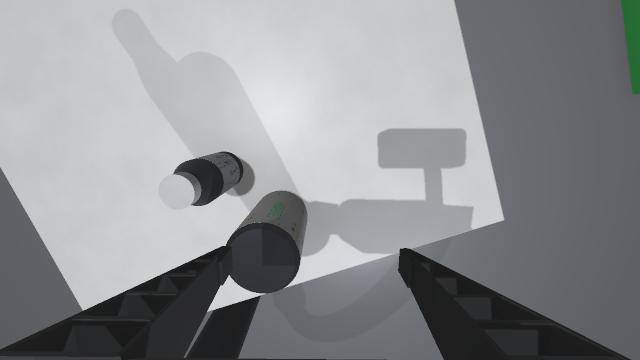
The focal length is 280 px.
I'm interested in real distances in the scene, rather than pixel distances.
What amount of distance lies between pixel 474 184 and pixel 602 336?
158.2 centimetres

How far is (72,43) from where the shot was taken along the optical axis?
0.317 metres

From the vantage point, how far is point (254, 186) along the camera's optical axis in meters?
0.348

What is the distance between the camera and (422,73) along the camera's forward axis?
1.046 feet

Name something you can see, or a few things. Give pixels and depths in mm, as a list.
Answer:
- can [269, 243]: 232 mm
- bottle [201, 180]: 246 mm

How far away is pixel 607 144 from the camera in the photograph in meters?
1.086

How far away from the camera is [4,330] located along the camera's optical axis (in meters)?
1.288

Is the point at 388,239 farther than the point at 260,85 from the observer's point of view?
Yes

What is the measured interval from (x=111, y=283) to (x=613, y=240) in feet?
5.609

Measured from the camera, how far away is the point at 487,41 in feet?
3.340

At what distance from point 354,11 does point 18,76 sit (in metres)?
0.397

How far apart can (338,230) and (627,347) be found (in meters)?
1.790

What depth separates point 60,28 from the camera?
31.4 centimetres

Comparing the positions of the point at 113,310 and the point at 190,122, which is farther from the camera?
the point at 190,122

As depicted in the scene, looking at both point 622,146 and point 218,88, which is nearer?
point 218,88

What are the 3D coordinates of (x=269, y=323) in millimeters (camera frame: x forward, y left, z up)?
(1263, 230, -653)

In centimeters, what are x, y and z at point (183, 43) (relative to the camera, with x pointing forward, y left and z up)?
(31.6, 15.5, 15.5)

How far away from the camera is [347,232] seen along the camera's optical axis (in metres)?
0.358
